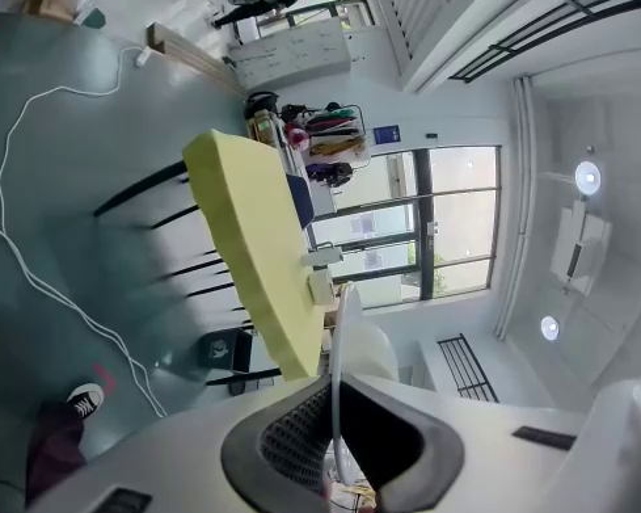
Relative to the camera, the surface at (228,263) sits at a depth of 2.1 feet.
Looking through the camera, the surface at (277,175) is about 3.4 feet away.
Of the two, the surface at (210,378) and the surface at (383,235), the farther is the surface at (383,235).
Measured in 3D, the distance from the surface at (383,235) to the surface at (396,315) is 6.7 feet.
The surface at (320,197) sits 11.5 feet from the camera.
